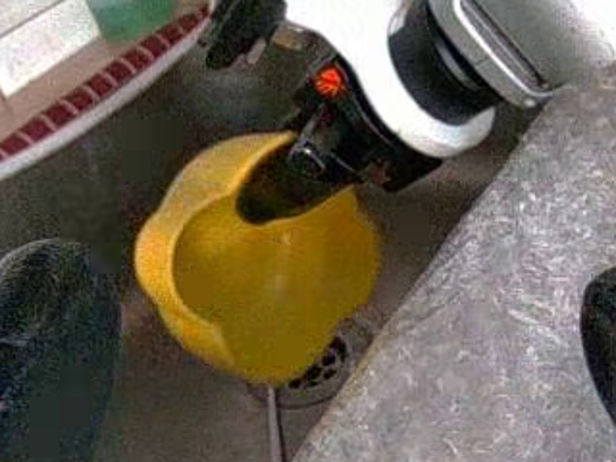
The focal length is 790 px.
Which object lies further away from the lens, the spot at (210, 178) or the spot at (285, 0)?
The spot at (210, 178)
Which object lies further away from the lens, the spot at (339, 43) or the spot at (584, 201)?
The spot at (339, 43)
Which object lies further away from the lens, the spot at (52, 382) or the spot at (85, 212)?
The spot at (85, 212)
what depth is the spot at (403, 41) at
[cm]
25.9 centimeters
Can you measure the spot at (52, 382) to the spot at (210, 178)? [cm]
25.1 centimeters
